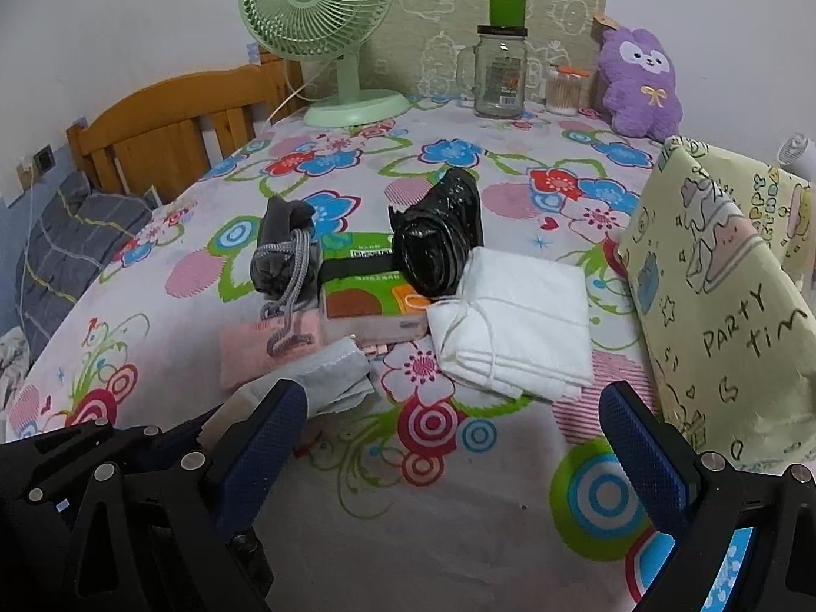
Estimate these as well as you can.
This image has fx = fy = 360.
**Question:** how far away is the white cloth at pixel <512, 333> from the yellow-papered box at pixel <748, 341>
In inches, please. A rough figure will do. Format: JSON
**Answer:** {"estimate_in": 4}

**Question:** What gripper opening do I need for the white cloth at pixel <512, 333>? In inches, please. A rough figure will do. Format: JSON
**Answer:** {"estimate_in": 3}

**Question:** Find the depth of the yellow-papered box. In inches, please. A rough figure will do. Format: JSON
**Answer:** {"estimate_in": 3}

